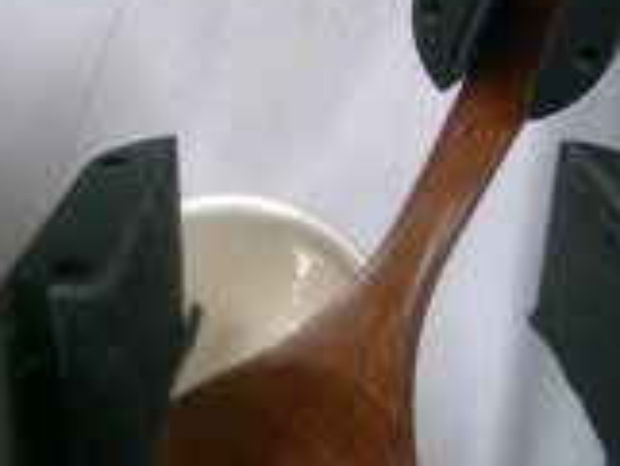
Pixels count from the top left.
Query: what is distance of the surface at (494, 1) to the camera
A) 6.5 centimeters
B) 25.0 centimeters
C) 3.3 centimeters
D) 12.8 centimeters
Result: D
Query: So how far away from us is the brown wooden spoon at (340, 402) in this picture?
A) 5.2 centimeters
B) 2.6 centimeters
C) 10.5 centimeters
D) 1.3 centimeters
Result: C
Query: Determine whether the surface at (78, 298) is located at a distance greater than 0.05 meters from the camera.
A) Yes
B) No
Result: A
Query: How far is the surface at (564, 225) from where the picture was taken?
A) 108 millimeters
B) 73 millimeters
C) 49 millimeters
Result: A
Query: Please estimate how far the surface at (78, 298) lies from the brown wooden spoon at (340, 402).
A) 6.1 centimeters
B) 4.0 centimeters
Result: B
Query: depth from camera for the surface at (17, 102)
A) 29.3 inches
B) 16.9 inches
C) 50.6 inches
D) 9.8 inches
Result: D
